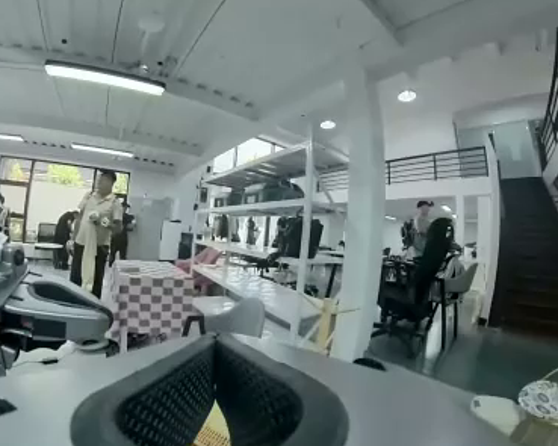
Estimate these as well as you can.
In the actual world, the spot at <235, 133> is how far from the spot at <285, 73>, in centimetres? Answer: Estimated: 146.4 centimetres.
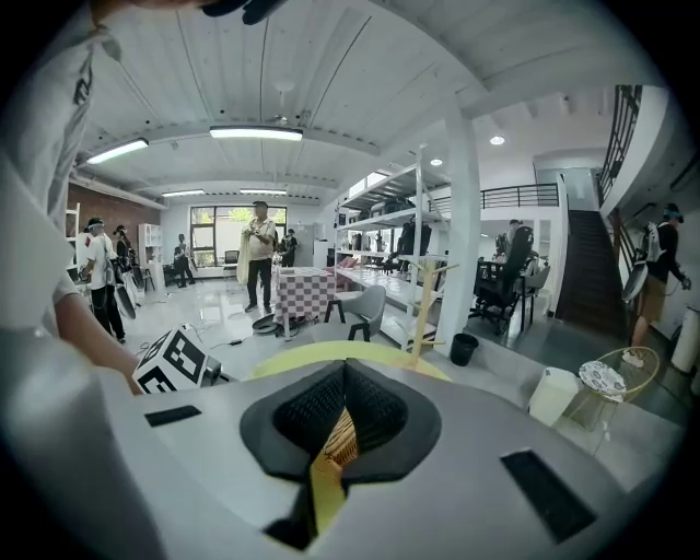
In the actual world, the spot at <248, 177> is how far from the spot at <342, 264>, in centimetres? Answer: Estimated: 302.5 centimetres.
